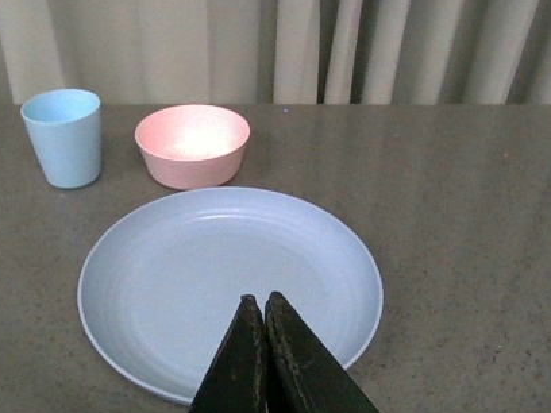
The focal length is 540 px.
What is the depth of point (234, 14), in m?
0.663
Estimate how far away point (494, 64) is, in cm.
69.3
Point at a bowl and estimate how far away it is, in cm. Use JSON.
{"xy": [192, 143], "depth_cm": 61.4}
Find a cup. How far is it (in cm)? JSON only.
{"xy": [69, 146], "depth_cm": 52.2}
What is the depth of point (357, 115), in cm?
70.5
